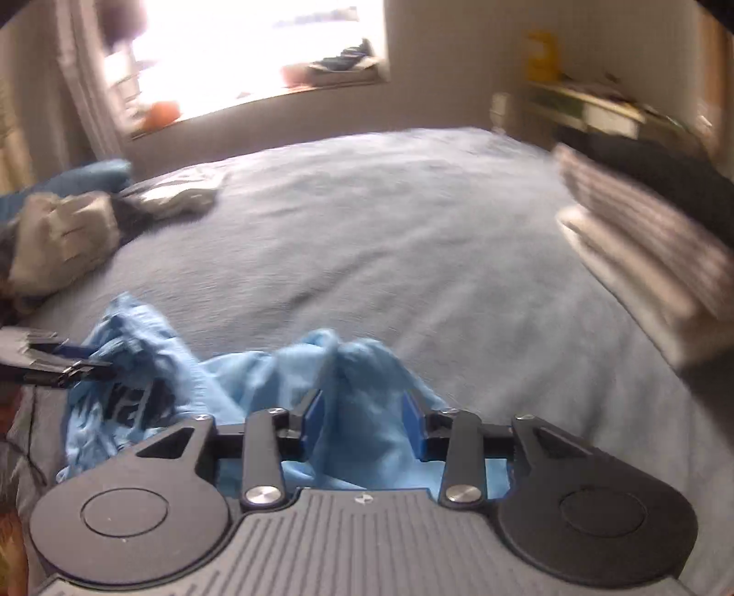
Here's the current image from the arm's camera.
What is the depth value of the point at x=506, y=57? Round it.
1.22 m
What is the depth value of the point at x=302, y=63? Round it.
1.59 m
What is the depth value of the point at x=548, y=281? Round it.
0.35 m
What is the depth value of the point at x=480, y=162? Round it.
0.67 m
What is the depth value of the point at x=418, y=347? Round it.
0.31 m
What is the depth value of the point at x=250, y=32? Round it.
1.61 m
